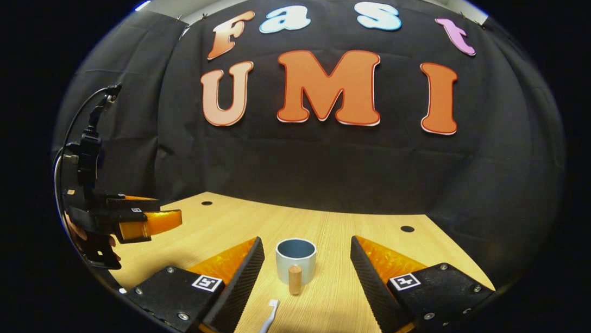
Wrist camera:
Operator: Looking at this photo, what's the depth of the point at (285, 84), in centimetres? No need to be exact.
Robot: 55cm
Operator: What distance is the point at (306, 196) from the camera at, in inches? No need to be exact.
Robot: 27in
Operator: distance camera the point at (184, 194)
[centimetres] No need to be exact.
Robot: 67cm
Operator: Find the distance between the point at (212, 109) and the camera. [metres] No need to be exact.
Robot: 0.65m
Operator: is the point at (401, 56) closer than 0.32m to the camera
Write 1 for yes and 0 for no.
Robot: 0
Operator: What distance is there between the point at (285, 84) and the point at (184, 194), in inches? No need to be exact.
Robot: 27in
